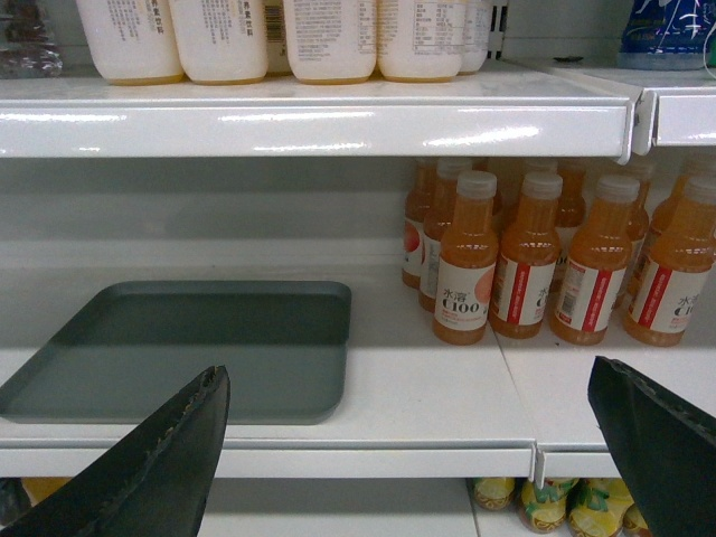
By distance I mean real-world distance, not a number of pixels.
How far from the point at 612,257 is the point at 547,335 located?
12.3cm

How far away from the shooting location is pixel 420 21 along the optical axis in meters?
0.298

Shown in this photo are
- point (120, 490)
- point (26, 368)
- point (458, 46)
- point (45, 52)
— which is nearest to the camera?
point (120, 490)

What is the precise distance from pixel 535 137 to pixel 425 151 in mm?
67

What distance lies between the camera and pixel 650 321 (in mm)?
517

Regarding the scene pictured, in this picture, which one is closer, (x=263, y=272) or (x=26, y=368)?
(x=26, y=368)

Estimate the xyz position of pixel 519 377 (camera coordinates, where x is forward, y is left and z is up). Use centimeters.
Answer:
(48.3, -16.4, -10.7)

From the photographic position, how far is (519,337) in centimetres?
54.0

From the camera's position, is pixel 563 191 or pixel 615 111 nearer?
pixel 615 111

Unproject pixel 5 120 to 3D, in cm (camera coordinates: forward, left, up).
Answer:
(25.2, 20.4, 8.9)

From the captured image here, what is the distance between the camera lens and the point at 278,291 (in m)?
0.622

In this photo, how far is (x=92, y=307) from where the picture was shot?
1.924 feet

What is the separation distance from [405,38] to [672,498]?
0.306m

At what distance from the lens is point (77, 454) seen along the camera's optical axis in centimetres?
40.5

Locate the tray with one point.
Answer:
[191, 348]

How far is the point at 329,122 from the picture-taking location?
26.7 cm

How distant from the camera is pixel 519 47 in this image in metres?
0.579

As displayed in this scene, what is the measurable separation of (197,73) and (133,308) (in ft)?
1.247
